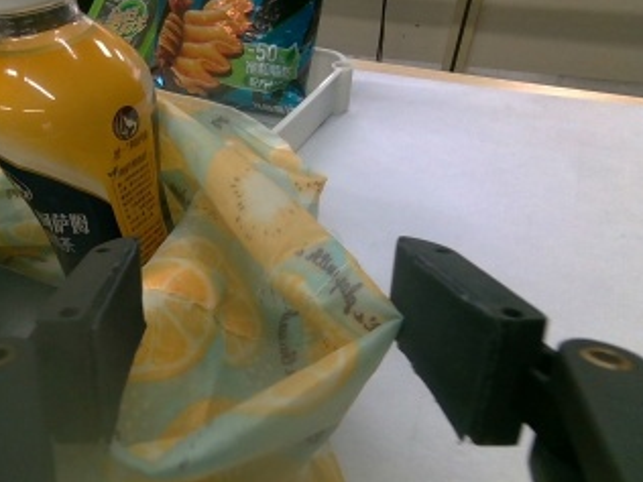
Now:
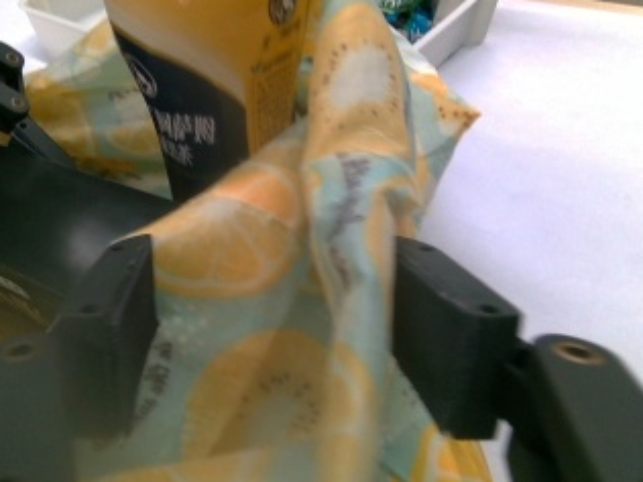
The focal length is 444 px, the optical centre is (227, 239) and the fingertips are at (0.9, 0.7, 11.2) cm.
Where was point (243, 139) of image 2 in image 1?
[114, 227]
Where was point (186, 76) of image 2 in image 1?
[53, 184]
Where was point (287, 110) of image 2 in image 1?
[154, 199]
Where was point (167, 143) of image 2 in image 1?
[52, 235]
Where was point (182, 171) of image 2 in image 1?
[67, 257]
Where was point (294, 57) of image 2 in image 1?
[148, 159]
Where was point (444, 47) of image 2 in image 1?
[313, 119]
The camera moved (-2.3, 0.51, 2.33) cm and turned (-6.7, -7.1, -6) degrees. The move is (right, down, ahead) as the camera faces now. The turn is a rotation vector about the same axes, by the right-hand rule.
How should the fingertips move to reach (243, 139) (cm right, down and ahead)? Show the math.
Match in image 1: (114, 227)
Lens distortion: small
Without the rotation = (114, 227) rotated by (6.7, 7.1, 6) degrees = (175, 167)
Shift in x = 175 − 243 = -68 px
Pixels from centre = 175 − 227 = -52 px
Depth = (focal length × move right − pixels from centre × move ahead) ÷ shift = (444 × (-2.3) − (-52) × 2.33) ÷ (-68) = (-1021.2 − (-121.16)) ÷ (-68) = -900.04 ÷ (-68) = 13.2 cm
Right of the camera = (x − centre x) × depth ÷ focal length = (243 − 227) × 13.2 ÷ 444 = 0.5 cm
Down from the camera = (y − centre y) × depth ÷ focal length = (139 − 239) × 13.2 ÷ 444 = -3.0 cm
Offset = (right, down, depth) − fingertips = (0.5, -3.0, 13.2) − (0.9, 0.7, 11.2) = (-0.4, -3.7, 2.0) cm
Is that point where the fingertips would close? no
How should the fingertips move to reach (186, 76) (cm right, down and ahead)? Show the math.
Match in image 1: (53, 184)
Lens distortion: small
Without the rotation = (53, 184) rotated by (6.7, 7.1, 6) degrees = (120, 119)
Shift in x = 120 − 186 = -66 px
Pixels from centre = 120 − 227 = -107 px
Depth = (focal length × move right − pixels from centre × move ahead) ÷ shift = (444 × (-2.3) − (-107) × 2.33) ÷ (-66) = (-1021.2 − (-249.31)) ÷ (-66) = -771.89 ÷ (-66) = 11.7 cm
Right of the camera = (x − centre x) × depth ÷ focal length = (186 − 227) × 11.7 ÷ 444 = -1.1 cm
Down from the camera = (y − centre y) × depth ÷ focal length = (76 − 239) × 11.7 ÷ 444 = -4.3 cm
Offset = (right, down, depth) − fingertips = (-1.1, -4.3, 11.7) − (0.9, 0.7, 11.2) = (-2.0, -5.0, 0.5) cm
Is that point where the fingertips would close? no
